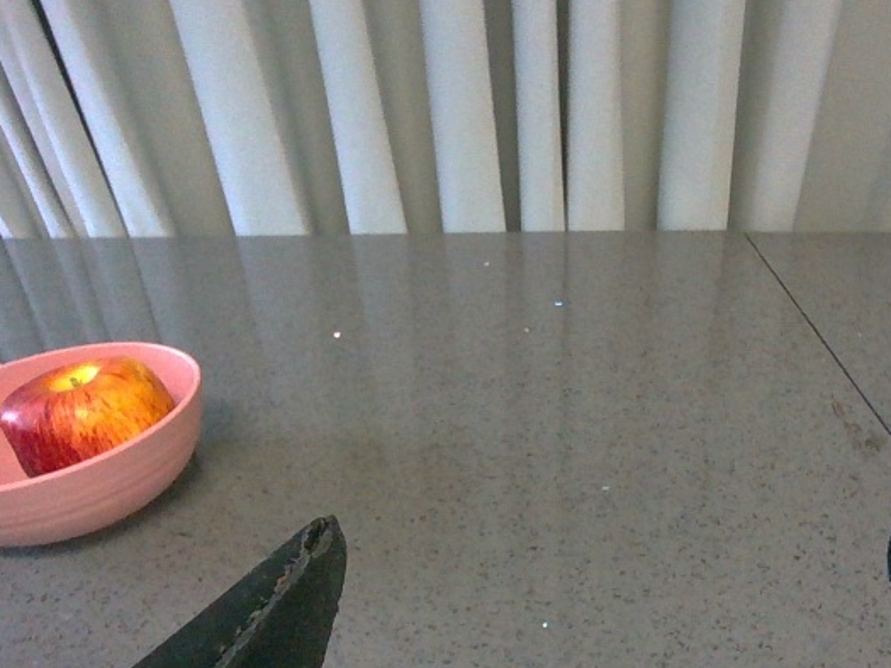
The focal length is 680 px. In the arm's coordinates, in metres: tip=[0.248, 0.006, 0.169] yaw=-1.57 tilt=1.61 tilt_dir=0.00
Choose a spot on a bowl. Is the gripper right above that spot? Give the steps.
Bowl: at (94, 484)
Where the gripper would land: below the picture
Offset right in the picture ≈ -0.206 m
Offset up in the picture ≈ 0.155 m
Picture right, in the arm's axes = (cos(yaw), sin(yaw)) = (cos(-1.57), sin(-1.57)) = (0.001, -1.000)
Picture up, in the arm's axes = (-sin(yaw), cos(yaw)) = (1.000, 0.001)
Move = offset right × picture right + offset up × picture up = -0.206 × (0.001, -1.000) + 0.155 × (1.000, 0.001) = (0.155, 0.206) m
New position = tip + move = (0.248, 0.006) + (0.155, 0.206) = (0.403, 0.212) m
Distance to move = √(0.155² + 0.206²) = 0.258 m
Lined up (within 0.02 m)? 0.258 ≥ 0.02, so no
